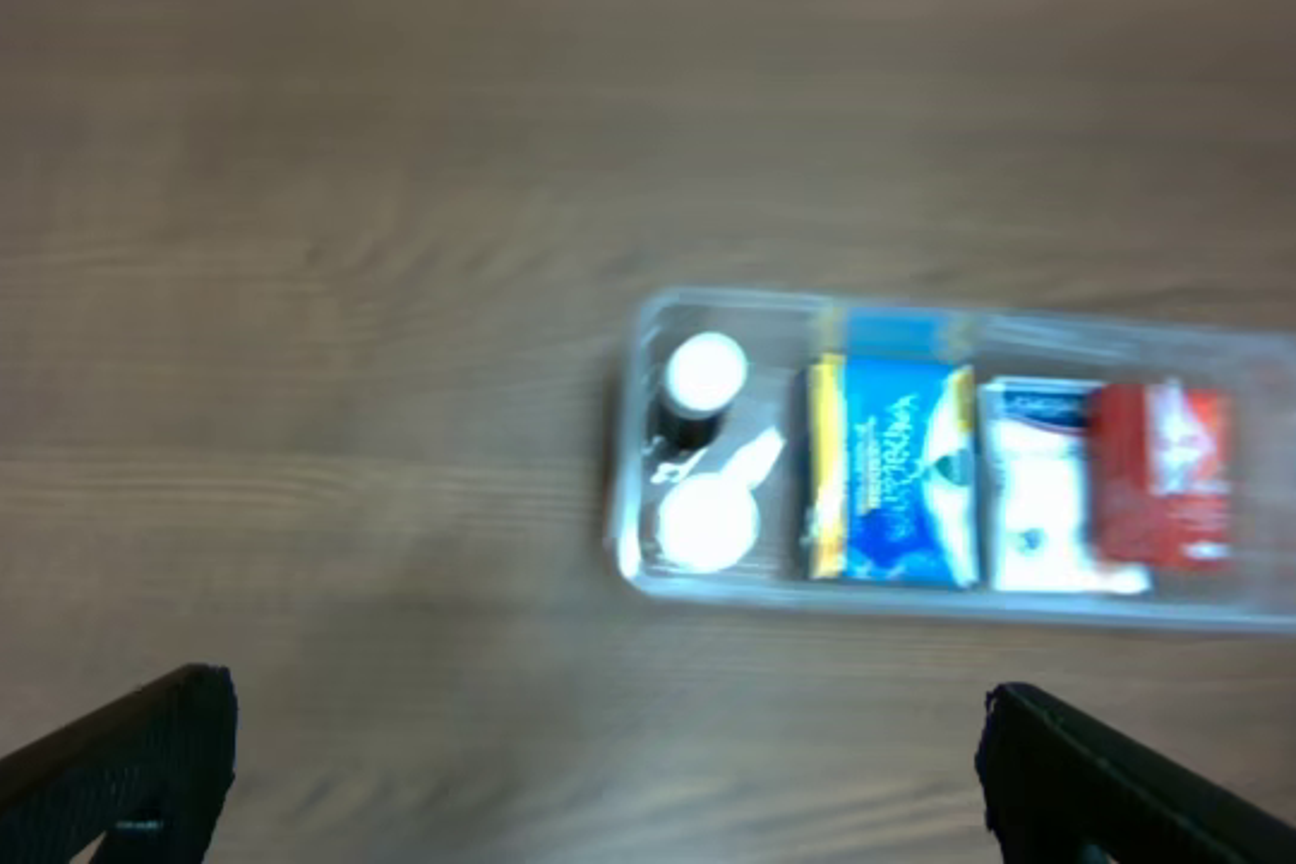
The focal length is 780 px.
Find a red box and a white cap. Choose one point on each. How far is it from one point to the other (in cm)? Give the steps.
Red box: at (1160, 421), depth ~ 36.2 cm
White cap: at (706, 368), depth ~ 31.7 cm
Offset in the image plane ~ 22.0 cm
Depth offset = 36.2 - 31.7 = 4.5 cm
Total distance = sqrt(offset in the image plane**2 + depth offset**2) = sqrt(22.0**2 + 4.5**2) = 22.5 cm
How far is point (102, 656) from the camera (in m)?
0.39
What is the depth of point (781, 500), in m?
0.43
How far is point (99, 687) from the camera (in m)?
0.39
